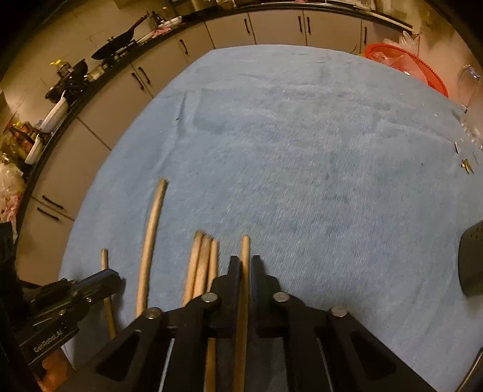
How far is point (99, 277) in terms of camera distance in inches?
4.70

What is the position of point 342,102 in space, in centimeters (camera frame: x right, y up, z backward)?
(11.6, 13.0, -16.6)

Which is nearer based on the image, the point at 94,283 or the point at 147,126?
the point at 94,283

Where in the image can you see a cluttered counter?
(75, 79)

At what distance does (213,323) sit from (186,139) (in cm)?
18.2

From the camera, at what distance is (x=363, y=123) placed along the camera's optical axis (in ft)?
0.489

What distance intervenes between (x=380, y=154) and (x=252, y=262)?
0.151 m

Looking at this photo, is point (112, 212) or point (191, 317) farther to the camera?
point (112, 212)

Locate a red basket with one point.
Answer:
(404, 66)

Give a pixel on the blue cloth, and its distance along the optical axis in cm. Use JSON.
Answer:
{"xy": [302, 151], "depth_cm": 15.0}

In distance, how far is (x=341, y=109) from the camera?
0.161 m

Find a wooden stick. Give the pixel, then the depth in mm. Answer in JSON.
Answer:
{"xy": [245, 251], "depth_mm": 124}

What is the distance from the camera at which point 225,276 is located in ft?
0.315

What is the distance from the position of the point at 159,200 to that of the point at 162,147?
73mm

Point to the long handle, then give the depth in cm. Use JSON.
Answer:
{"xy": [151, 238], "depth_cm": 14.5}

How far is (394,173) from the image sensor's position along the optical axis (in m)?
0.123

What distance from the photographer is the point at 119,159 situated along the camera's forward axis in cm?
20.7

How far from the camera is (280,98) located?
0.603 feet

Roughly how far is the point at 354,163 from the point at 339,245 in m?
0.073

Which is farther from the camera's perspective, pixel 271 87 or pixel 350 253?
pixel 271 87

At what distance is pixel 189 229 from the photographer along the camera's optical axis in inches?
5.62

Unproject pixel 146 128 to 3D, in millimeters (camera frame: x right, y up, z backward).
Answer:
(-139, 121, -219)
